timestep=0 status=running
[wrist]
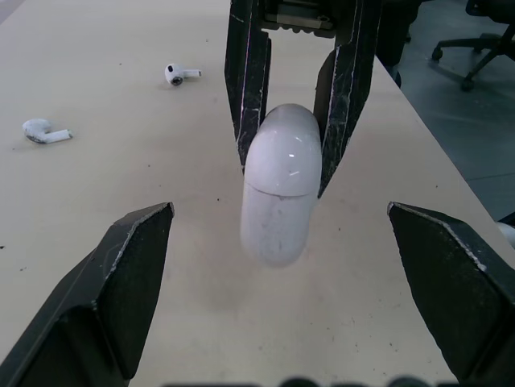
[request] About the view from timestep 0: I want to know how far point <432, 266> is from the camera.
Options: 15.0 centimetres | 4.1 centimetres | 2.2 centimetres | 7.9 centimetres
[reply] 7.9 centimetres
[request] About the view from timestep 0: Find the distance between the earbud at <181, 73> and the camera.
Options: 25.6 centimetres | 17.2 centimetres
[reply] 25.6 centimetres
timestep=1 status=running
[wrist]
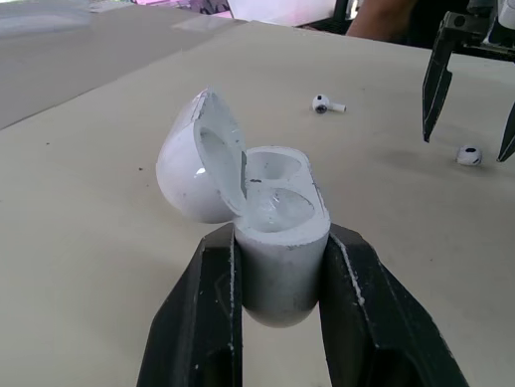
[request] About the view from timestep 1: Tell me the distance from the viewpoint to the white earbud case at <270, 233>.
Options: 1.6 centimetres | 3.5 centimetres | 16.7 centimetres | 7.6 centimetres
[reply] 7.6 centimetres
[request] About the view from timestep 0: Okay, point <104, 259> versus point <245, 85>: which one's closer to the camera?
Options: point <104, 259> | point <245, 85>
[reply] point <104, 259>
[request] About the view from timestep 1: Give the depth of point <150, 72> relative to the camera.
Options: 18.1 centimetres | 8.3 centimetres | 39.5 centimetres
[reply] 39.5 centimetres
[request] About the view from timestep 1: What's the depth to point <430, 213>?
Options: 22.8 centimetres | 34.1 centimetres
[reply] 22.8 centimetres
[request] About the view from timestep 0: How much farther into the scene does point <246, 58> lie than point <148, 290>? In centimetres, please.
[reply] 2.6 centimetres.
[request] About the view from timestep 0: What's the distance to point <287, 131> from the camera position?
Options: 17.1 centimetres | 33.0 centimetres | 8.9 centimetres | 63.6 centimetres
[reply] 8.9 centimetres
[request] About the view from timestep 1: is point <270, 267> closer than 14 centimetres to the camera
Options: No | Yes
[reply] Yes
